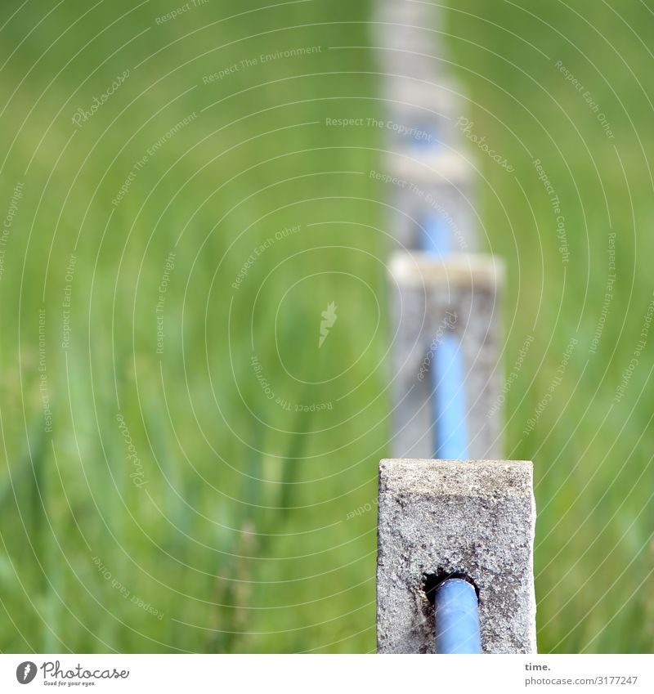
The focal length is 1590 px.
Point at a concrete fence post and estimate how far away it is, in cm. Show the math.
Position in the image: (455, 544)
Opposite edges: (432, 652), (455, 461)
Apparent size = sqrt((455 - 432)^2 + (652 - 461)^2) = 192 px
Actual size ≈ 15.8 cm
Distance = focal length * actual size / apparent size = 1590 * 15.8 / 192 = 130.8 cm
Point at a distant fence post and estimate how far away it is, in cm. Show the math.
Position in the image: (428, 333)
Opposite edges: (432, 457), (445, 259)
Apparent size = sqrt((445 - 432)^2 + (457 - 259)^2) = 198 px
Actual size ≈ 23.4 cm
Distance = focal length * actual size / apparent size = 1590 * 23.4 / 198 = 187.9 cm
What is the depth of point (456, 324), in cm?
184.9
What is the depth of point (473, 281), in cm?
186.6
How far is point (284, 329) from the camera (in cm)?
250.9
